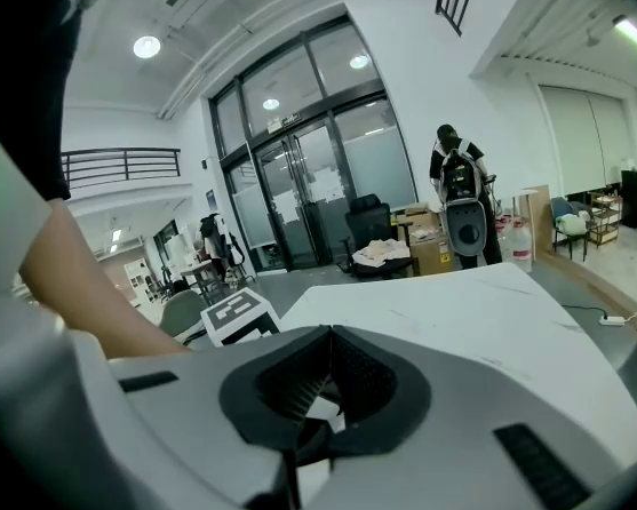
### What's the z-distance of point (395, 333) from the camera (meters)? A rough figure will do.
0.32 meters.

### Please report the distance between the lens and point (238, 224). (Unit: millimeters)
The camera is 3668 millimeters from point (238, 224).

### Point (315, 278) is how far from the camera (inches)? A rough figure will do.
Looks like 111 inches.

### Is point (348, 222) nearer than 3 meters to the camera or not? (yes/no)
Yes.

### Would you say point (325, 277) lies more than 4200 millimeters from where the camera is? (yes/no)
No.

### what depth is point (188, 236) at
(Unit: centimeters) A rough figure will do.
It's roughly 361 centimeters from the lens.

